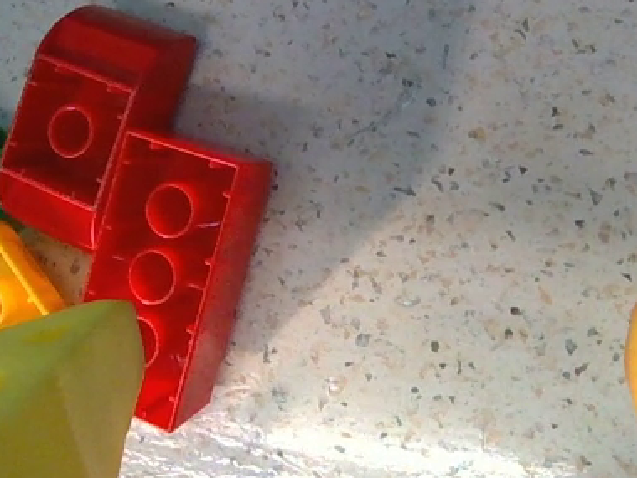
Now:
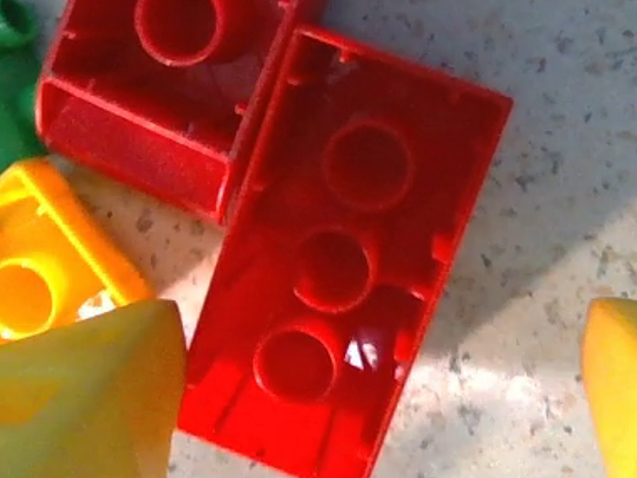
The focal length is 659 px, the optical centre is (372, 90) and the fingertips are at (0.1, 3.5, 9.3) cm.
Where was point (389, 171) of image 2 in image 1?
[182, 213]
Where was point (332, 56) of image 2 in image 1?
[148, 146]
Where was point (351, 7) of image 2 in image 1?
[191, 118]
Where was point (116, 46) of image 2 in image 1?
[40, 149]
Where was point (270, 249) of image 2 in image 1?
[118, 265]
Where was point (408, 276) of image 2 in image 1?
[195, 277]
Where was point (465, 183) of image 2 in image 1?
[222, 217]
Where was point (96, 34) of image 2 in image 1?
[27, 142]
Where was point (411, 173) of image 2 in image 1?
[193, 213]
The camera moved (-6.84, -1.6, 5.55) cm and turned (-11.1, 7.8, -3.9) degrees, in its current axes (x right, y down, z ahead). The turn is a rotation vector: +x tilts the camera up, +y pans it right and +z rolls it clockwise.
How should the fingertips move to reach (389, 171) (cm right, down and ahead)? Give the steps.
Same point in image 1: (182, 213)
Lens distortion: small
With the camera's turn undone = (182, 213) rotated by (11.1, -7.8, 3.9) degrees = (80, 70)
Shift in x = 80 − 389 = -309 px
Pixels from centre = 80 − 372 = -292 px
Depth = (focal length × move right − pixels from centre × move ahead) / shift = (659 × (-6.84) − (-292) × 5.55) / (-309) = (-4507.56 − (-1620.6)) / (-309) = -2886.96 / (-309) = 9.3 cm
Right of the camera = (x − centre x) × depth / focal length = (389 − 372) × 9.3 / 659 = 0.2 cm
Down from the camera = (y − centre y) × depth / focal length = (171 − 90) × 9.3 / 659 = 1.1 cm
From the fingertips = (right, down, depth) − fingertips = (0.2, 1.1, 9.3) − (0.1, 3.5, 9.3) = (0.1, -2.4, 0.0) cm
Between the fingers? no
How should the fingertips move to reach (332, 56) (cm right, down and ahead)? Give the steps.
Same point in image 1: (148, 146)
Lens distortion: small
With the camera's turn undone = (148, 146) rotated by (11.1, -7.8, 3.9) degrees = (42, -2)
Shift in x = 42 − 332 = -290 px
Pixels from centre = 42 − 372 = -330 px
Depth = (focal length × move right − pixels from centre × move ahead) / shift = (659 × (-6.84) − (-330) × 5.55) / (-290) = (-4507.56 − (-1831.5)) / (-290) = -2676.06 / (-290) = 9.2 cm
Right of the camera = (x − centre x) × depth / focal length = (332 − 372) × 9.2 / 659 = -0.6 cm
Down from the camera = (y − centre y) × depth / focal length = (56 − 90) × 9.2 / 659 = -0.5 cm
From the fingertips = (right, down, depth) − fingertips = (-0.6, -0.5, 9.2) − (0.1, 3.5, 9.3) = (-0.7, -4.0, -0.1) cm
Between the fingers? no
